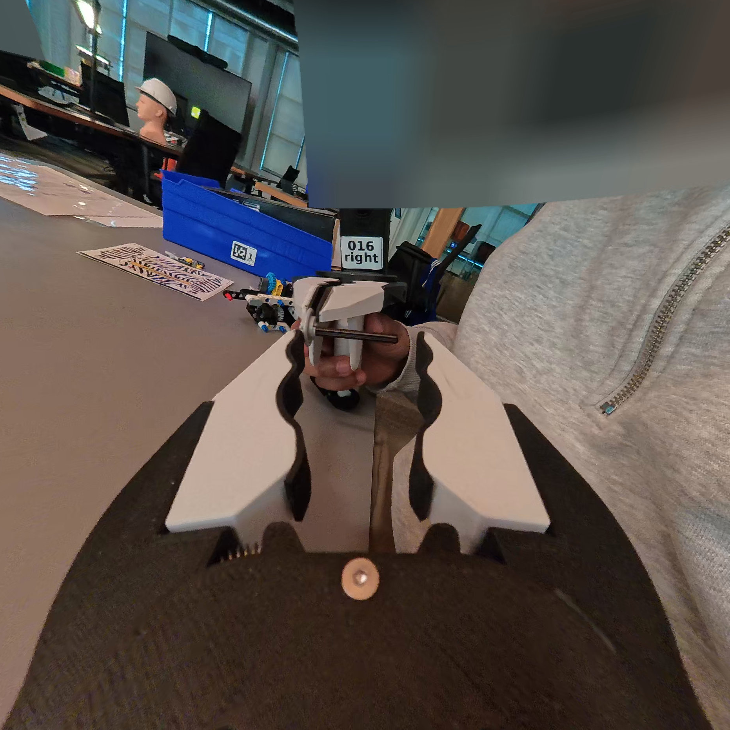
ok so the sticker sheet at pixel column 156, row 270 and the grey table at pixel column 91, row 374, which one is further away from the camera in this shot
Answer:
The sticker sheet.
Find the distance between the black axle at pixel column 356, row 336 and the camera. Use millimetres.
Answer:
168 millimetres.
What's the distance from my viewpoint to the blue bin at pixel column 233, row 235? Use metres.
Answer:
0.524 metres.
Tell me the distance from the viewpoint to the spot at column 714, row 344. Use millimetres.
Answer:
125 millimetres.
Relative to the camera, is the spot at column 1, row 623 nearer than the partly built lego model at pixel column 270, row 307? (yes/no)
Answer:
Yes.
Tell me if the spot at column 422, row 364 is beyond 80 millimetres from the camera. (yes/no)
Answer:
Yes.
